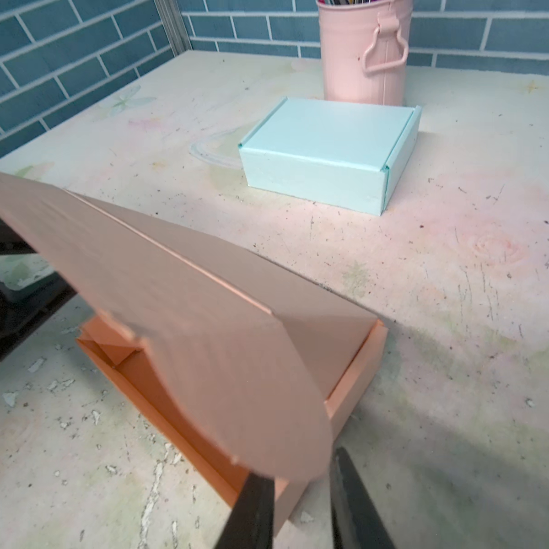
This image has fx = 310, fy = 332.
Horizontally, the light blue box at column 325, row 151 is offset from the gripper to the right.
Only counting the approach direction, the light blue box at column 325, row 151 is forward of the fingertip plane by 24.1 cm.
